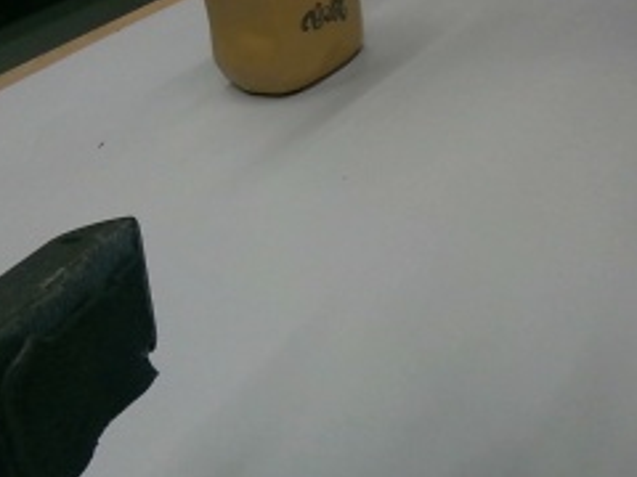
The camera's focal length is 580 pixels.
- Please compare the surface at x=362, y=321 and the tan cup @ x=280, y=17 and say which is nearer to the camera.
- The surface at x=362, y=321
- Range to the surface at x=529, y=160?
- 22.6 cm
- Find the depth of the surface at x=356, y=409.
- 15.7 cm
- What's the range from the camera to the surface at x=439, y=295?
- 18.2 cm
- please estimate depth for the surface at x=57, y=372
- 7.4 cm
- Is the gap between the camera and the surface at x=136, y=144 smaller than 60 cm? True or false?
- True
